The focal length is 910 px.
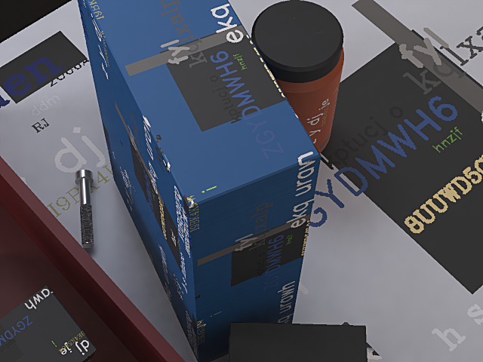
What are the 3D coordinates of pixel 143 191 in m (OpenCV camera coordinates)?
(-0.055, 0.006, 0.506)

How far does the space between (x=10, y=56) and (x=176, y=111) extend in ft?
1.024

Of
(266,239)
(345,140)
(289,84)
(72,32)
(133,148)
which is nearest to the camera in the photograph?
(266,239)

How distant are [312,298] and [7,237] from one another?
0.204m

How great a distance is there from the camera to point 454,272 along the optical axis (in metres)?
0.597

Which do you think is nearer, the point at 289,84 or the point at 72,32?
the point at 289,84

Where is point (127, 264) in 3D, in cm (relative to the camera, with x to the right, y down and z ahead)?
(-7.4, 5.4, 59.6)

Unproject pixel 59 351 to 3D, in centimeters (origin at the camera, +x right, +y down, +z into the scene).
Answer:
(-9.6, 9.0, 48.2)

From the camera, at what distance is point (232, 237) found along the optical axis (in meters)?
0.430

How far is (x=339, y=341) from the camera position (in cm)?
50.9

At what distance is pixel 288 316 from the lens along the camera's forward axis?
1.829 ft

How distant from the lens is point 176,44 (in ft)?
1.409

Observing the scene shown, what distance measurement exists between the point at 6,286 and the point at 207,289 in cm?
17.7

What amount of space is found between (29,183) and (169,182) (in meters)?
0.244

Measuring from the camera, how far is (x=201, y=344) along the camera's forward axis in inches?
20.86

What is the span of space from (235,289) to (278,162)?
4.31 inches

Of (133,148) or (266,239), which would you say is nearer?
(266,239)

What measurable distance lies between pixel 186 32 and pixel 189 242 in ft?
0.327

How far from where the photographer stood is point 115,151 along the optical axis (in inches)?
22.07

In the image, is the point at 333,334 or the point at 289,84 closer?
the point at 333,334

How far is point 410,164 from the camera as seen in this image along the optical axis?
63.8 cm

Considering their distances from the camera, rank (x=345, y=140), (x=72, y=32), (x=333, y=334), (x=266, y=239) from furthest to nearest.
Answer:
(x=72, y=32)
(x=345, y=140)
(x=333, y=334)
(x=266, y=239)

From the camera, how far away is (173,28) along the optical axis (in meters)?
0.435
